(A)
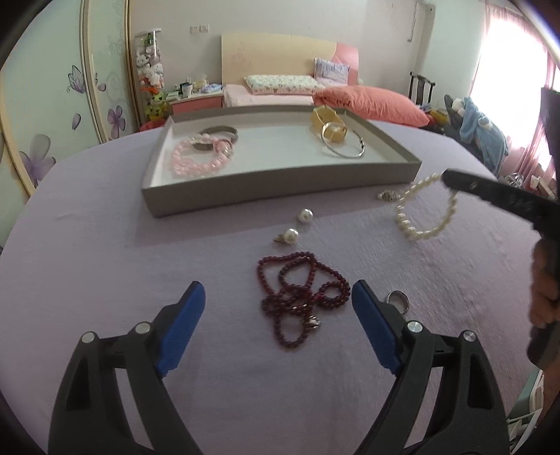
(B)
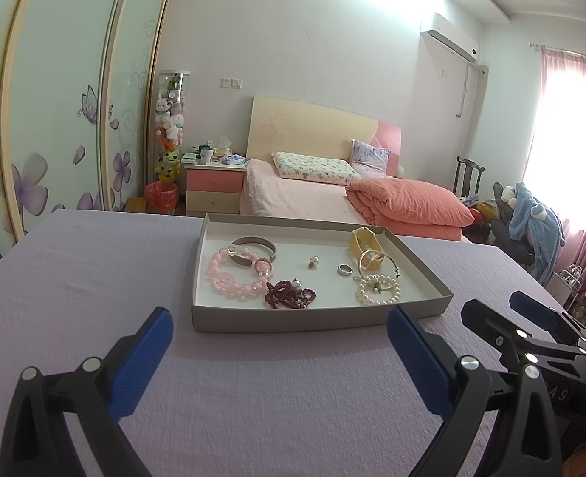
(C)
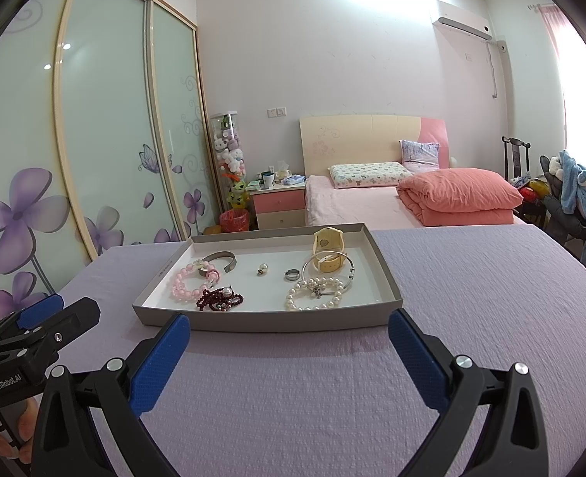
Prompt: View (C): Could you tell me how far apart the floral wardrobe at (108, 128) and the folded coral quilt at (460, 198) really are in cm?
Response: Approximately 183.0 cm

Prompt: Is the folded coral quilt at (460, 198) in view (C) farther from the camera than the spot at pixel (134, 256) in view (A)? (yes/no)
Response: Yes

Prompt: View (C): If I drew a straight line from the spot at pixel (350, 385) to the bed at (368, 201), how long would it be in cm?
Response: Approximately 142.2 cm

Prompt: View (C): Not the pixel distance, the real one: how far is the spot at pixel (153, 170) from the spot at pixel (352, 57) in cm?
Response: Approximately 197.3 cm

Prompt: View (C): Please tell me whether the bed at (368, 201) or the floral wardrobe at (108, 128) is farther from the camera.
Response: The bed

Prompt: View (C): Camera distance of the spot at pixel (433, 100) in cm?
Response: Approximately 181.7 cm

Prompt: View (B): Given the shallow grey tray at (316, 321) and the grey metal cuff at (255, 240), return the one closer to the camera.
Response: The shallow grey tray

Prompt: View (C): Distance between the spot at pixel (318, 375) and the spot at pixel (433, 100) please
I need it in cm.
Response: Approximately 263.5 cm

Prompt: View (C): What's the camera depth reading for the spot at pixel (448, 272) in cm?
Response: Approximately 29.9 cm

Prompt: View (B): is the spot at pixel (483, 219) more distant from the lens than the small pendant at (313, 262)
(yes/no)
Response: Yes

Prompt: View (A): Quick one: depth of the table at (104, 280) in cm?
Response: Approximately 13.2 cm

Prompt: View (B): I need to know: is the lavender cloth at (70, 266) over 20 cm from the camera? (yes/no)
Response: Yes

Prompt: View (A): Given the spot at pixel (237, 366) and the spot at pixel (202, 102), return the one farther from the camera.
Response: The spot at pixel (202, 102)

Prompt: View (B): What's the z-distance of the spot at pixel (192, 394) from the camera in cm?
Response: Approximately 17.2 cm

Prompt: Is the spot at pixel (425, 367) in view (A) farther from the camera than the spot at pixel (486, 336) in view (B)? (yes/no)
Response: No

